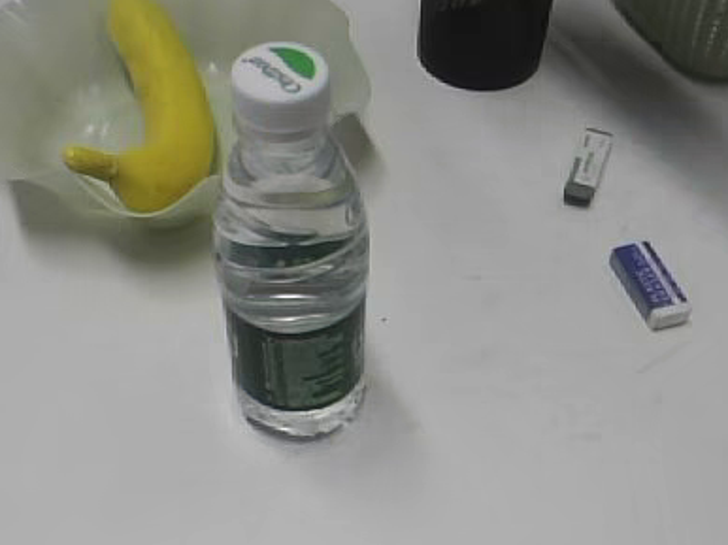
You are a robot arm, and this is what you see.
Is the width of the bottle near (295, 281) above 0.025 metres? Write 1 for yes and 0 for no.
1
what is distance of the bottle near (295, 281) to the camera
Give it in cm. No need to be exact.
about 32 centimetres
